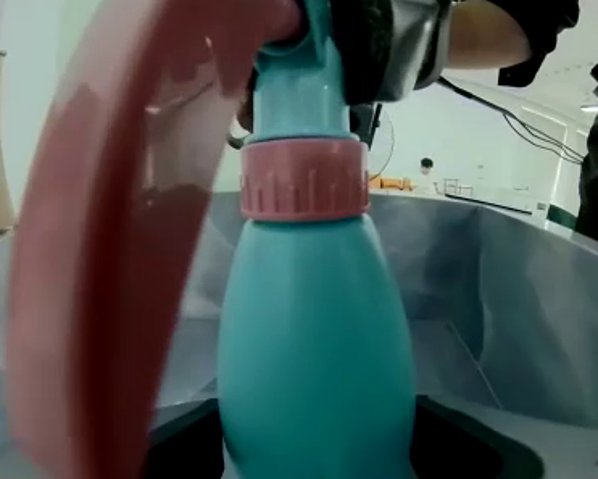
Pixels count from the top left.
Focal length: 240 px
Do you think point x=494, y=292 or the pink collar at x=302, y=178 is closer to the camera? pink collar at x=302, y=178
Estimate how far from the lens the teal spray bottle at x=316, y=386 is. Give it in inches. 1.9
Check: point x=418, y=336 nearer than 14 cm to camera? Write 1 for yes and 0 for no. 0
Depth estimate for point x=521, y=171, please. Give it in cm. 316.4
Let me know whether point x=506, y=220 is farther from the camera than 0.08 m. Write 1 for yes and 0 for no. 1
